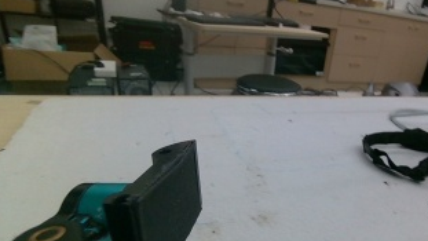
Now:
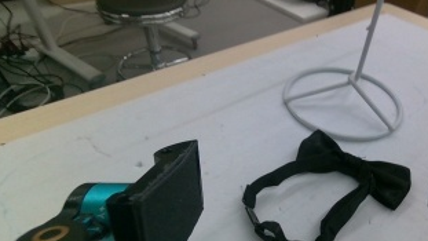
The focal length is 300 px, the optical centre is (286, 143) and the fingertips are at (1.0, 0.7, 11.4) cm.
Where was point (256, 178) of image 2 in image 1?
[372, 133]
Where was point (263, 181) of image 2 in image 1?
[376, 137]
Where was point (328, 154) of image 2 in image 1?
[426, 137]
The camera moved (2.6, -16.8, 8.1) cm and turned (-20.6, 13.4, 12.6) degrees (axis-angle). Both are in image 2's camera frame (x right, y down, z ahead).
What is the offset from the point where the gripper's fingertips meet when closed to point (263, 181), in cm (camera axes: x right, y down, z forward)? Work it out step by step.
Same point in image 1: (376, 137)
Lens distortion: small
Corrected for the turn = (376, 137) rotated by (20.6, -13.4, -12.6) degrees = (292, 13)
Shift in y = 13 − 181 = -168 px
Pixels from centre = 13 − 143 = -130 px
Depth = (focal length × move down − pixels from centre × move ahead) ÷ shift = (300 × (-16.8) − (-130) × 8.1) ÷ (-168) = (-5040 − (-1053)) ÷ (-168) = -3987 ÷ (-168) = 23.7 cm
Right of the camera = (x − centre x) × depth ÷ focal length = (263 − 286) × 23.7 ÷ 300 = -1.8 cm
Down from the camera = (y − centre y) × depth ÷ focal length = (181 − 143) × 23.7 ÷ 300 = 3.0 cm
Offset = (right, down, depth) − fingertips = (-1.8, 3.0, 23.7) − (1.0, 0.7, 11.4) = (-2.8, 2.3, 12.3) cm
Between the fingers? no
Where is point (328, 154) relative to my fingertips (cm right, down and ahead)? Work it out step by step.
Same point in image 1: (426, 137)
Lens distortion: small
Corrected for the turn = (426, 137) rotated by (20.6, -13.4, -12.6) degrees = (339, 4)
Shift in y = 4 − 154 = -150 px
Pixels from centre = 4 − 143 = -139 px
Depth = (focal length × move down − pixels from centre × move ahead) ÷ shift = (300 × (-16.8) − (-139) × 8.1) ÷ (-150) = (-5040 − (-1125.9)) ÷ (-150) = -3914.1 ÷ (-150) = 26.1 cm
Right of the camera = (x − centre x) × depth ÷ focal length = (328 − 286) × 26.1 ÷ 300 = 3.7 cm
Down from the camera = (y − centre y) × depth ÷ focal length = (154 − 143) × 26.1 ÷ 300 = 1.0 cm
Offset = (right, down, depth) − fingertips = (3.7, 1.0, 26.1) − (1.0, 0.7, 11.4) = (2.7, 0.3, 14.7) cm
Between the fingers? no
